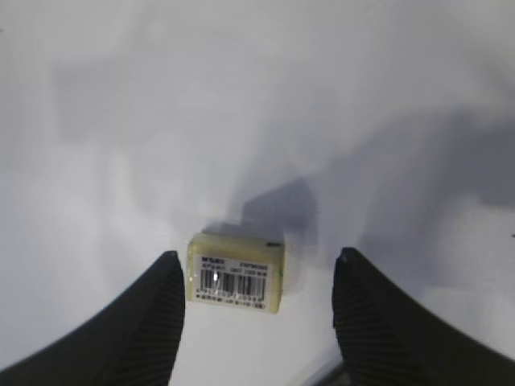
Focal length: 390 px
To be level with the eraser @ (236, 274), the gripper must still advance 0.7 cm.
